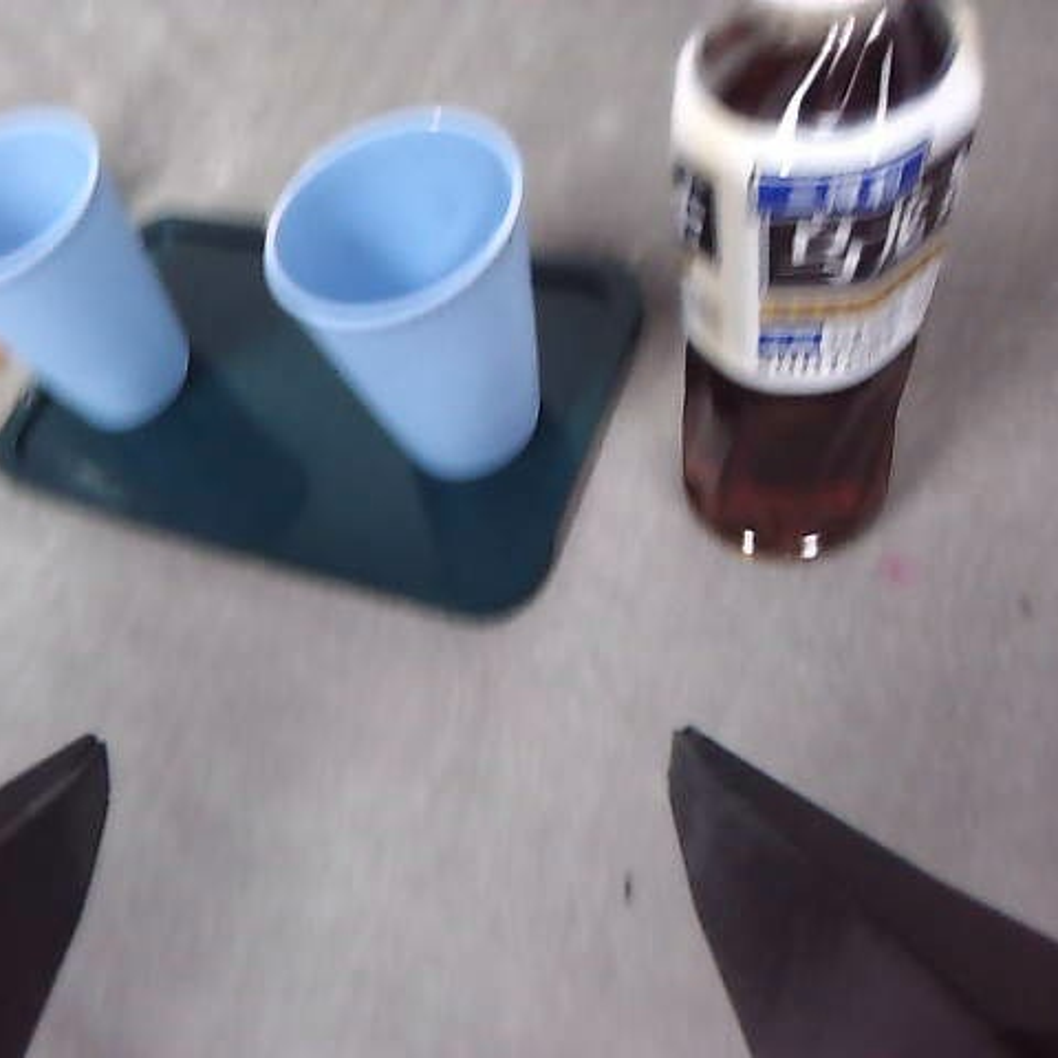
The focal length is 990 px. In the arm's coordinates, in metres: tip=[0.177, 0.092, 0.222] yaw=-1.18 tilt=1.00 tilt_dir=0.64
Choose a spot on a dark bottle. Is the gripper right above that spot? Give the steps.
Dark bottle: pixel (823, 111)
Going straight down, the gripper lands at: (633, 1008)
Gap right in the picture ~ 0.078 m
Gap up in the picture ~ 0.131 m
Picture right, in the arm's axes = (cos(yaw), sin(yaw)) = (cos(-1.18), sin(-1.18)) = (0.381, -0.925)
Picture up, in the arm's axes = (-sin(yaw), cos(yaw)) = (0.925, 0.381)
Move = gap right * picture right + gap up * picture up = 0.078 * (0.381, -0.925) + 0.131 * (0.925, 0.381) = (0.151, -0.022) m
Goal = tip + move = (0.177, 0.092) + (0.151, -0.022) = (0.328, 0.070) m
Distance to move = sqrt(0.151**2 + (-0.022)**2) = 0.153 m
Lined up (within 0.02 m)? 0.153 >= 0.02, so no
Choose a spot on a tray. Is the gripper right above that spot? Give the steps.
Tray: pixel (265, 463)
Going straight down, the gripper lands at: (633, 1008)
Gap right in the picture ~ -0.122 m
Gap up in the picture ~ 0.207 m
Picture right, in the arm's axes = (cos(yaw), sin(yaw)) = (cos(-1.18), sin(-1.18)) = (0.381, -0.925)
Picture up, in the arm's axes = (-sin(yaw), cos(yaw)) = (0.925, 0.381)
Move = gap right * picture right + gap up * picture up = -0.122 * (0.381, -0.925) + 0.207 * (0.925, 0.381) = (0.145, 0.192) m
Goal = tip + move = (0.177, 0.092) + (0.145, 0.192) = (0.322, 0.284) m
Distance to move = sqrt(0.145**2 + 0.192**2) = 0.241 m
Lined up (within 0.02 m)? 0.241 >= 0.02, so no
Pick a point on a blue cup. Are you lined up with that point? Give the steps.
Blue cup: pixel (14, 225)
Going straight down, the gripper lands at: (633, 1008)
Gap right in the picture ~ -0.203 m
Gap up in the picture ~ 0.289 m
Picture right, in the arm's axes = (cos(yaw), sin(yaw)) = (cos(-1.18), sin(-1.18)) = (0.381, -0.925)
Picture up, in the arm's axes = (-sin(yaw), cos(yaw)) = (0.925, 0.381)
Move = gap right * picture right + gap up * picture up = -0.203 * (0.381, -0.925) + 0.289 * (0.925, 0.381) = (0.190, 0.298) m
Goal = tip + move = (0.177, 0.092) + (0.190, 0.298) = (0.367, 0.390) m
Distance to move = sqrt(0.190**2 + 0.298**2) = 0.353 m
Lined up (within 0.02 m)? 0.353 >= 0.02, so no
